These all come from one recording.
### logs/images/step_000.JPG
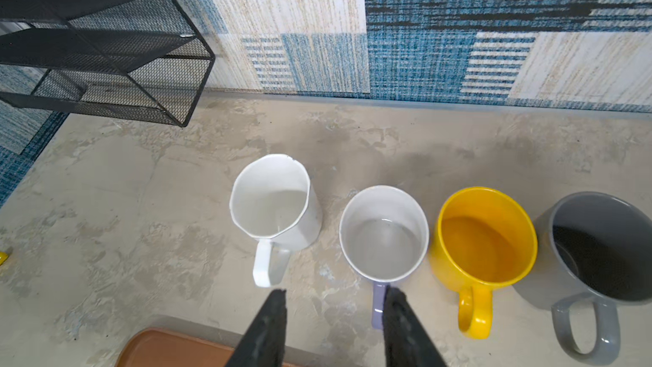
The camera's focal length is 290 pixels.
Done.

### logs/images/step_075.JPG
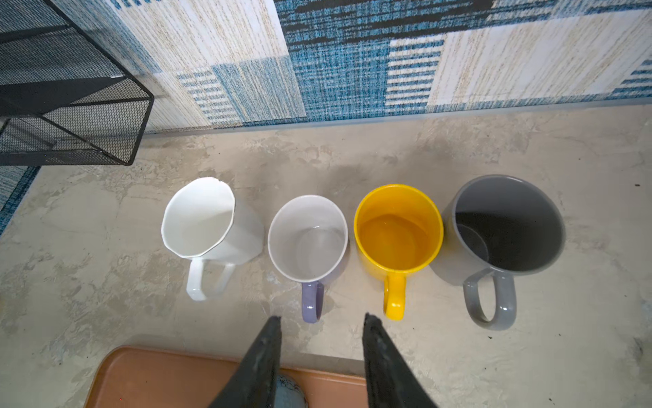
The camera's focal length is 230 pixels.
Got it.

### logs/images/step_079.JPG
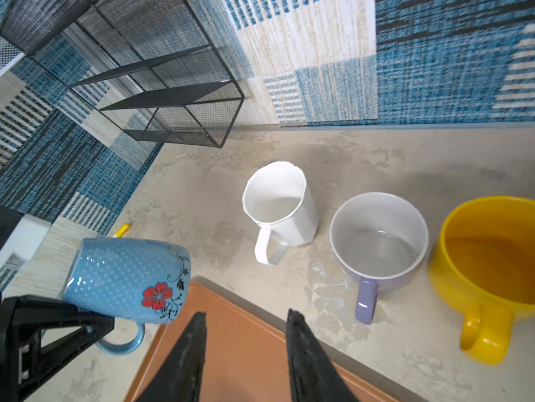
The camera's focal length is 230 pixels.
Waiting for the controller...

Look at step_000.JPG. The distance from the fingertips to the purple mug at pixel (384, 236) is twenty-seven centimetres.
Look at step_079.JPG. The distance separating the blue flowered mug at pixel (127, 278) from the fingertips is seventeen centimetres.
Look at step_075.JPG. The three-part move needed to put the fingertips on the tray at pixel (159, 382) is twenty centimetres to the left, twenty-three centimetres down and ten centimetres forward.
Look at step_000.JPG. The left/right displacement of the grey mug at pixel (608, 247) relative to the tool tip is twenty-five centimetres to the right.
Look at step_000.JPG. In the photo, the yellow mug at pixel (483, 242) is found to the right of the gripper.
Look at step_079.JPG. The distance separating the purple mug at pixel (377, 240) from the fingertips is twenty-seven centimetres.
